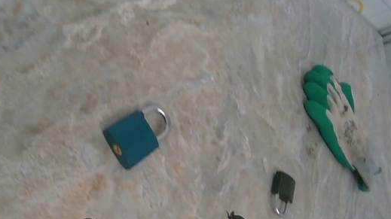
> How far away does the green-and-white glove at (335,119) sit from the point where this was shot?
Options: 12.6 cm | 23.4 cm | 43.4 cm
43.4 cm
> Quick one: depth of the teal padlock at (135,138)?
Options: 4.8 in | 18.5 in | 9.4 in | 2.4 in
9.4 in
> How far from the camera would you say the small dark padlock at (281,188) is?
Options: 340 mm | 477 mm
340 mm
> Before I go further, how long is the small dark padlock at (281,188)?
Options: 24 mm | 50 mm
50 mm
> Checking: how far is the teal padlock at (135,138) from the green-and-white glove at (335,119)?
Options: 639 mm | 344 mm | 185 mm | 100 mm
344 mm
